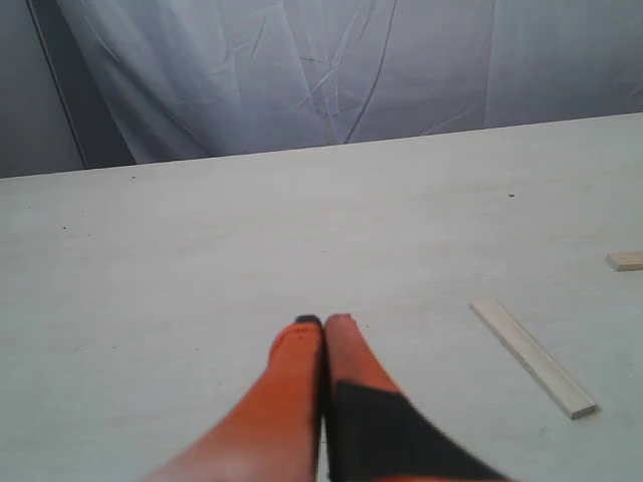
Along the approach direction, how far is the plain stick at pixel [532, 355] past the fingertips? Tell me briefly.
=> 7.4 in more.
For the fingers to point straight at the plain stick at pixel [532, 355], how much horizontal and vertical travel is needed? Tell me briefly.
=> 5.7 in right and 5.4 in down, roughly.
